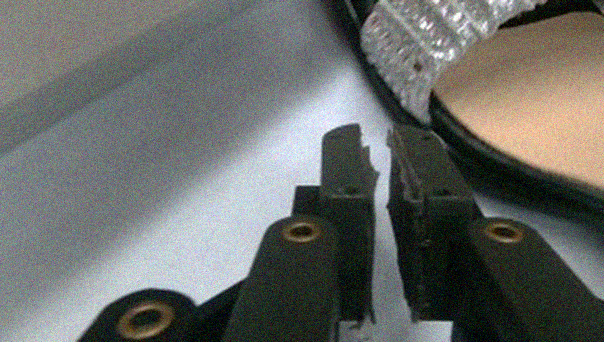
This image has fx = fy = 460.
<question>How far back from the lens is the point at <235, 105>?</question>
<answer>0.131 m.</answer>
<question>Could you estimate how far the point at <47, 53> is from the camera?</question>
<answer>0.121 m.</answer>
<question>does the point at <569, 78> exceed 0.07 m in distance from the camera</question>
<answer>Yep.</answer>
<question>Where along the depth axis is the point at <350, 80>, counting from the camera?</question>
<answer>0.139 m.</answer>
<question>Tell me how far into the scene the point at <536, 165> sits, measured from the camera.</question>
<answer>0.111 m.</answer>
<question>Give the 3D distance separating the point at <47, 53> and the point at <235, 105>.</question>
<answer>0.048 m.</answer>
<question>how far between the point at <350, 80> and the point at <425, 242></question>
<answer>0.075 m.</answer>
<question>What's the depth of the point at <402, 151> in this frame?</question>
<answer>0.093 m.</answer>
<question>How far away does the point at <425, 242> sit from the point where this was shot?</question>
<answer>0.076 m.</answer>
